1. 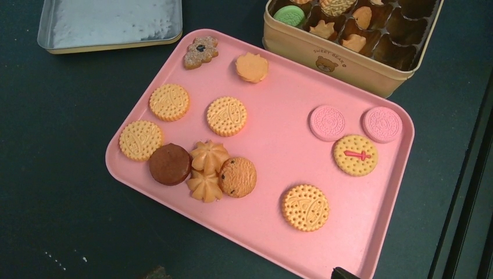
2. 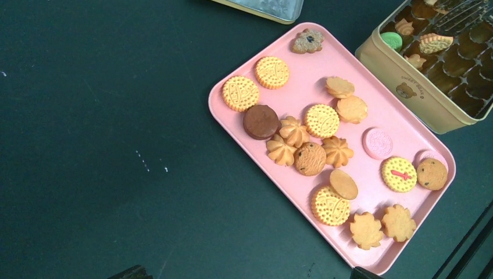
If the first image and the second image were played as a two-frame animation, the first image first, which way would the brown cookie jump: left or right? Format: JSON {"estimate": "right"}
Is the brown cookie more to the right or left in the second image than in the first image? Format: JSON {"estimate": "right"}
